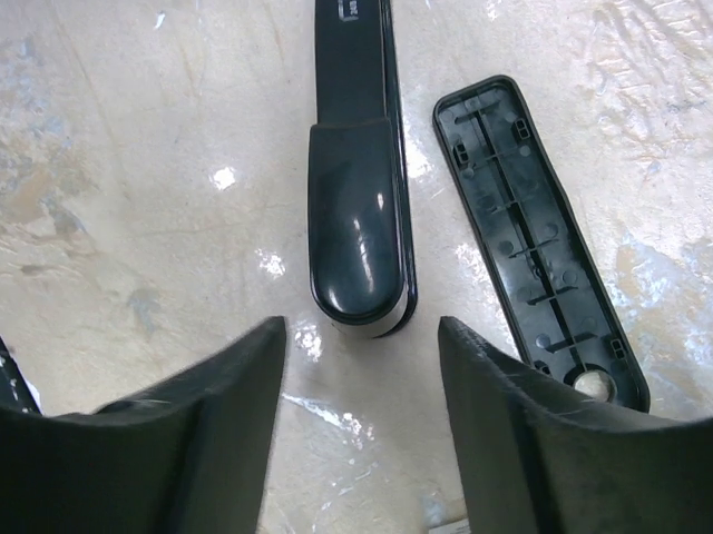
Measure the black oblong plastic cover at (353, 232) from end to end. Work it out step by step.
Physical span ~ 5.9 cm
Edges: (344, 127), (362, 323)
Span in pixels = sqrt((362 - 344)**2 + (323 - 127)**2) = 197 px
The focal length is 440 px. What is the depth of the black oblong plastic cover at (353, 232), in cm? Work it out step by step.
Depth = focal length * physical span / span in pixels = 440 * 5.9 / 197 = 13.2 cm
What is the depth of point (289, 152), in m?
0.195
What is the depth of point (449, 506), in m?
0.185
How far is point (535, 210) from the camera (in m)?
0.182
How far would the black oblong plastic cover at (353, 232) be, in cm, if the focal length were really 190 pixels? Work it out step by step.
Depth = focal length * physical span / span in pixels = 190 * 5.9 / 197 = 5.7 cm
